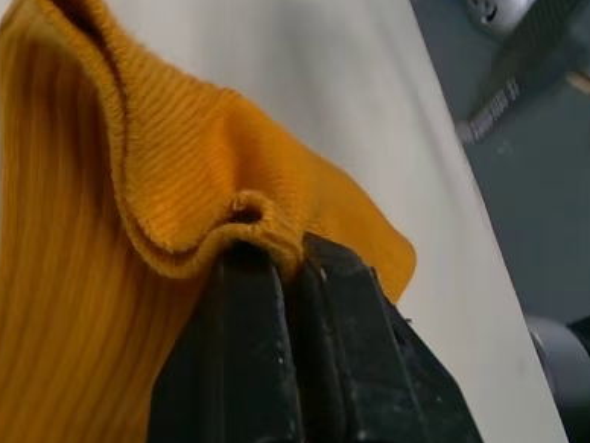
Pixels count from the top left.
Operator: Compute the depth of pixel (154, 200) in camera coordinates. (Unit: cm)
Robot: Approx. 8.2cm
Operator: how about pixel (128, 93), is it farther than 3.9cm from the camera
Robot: Yes
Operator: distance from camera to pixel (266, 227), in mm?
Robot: Approx. 79mm
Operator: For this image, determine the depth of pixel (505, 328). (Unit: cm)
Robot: Approx. 23.5cm
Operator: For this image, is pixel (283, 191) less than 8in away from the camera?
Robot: Yes
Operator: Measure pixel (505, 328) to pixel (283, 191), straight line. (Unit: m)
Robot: Approx. 0.170m
